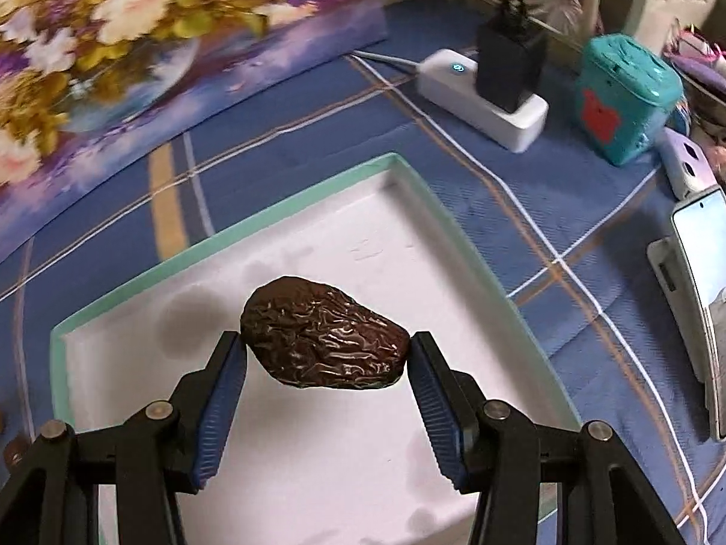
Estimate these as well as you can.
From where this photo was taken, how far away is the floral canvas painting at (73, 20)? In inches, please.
9.3in
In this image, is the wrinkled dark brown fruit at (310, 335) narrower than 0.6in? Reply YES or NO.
NO
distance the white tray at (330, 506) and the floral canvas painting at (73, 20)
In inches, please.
16.9in
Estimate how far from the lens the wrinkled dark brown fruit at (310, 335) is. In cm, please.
11.0cm
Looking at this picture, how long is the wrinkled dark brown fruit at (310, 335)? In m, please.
0.054m
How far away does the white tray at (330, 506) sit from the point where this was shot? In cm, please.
16.4cm
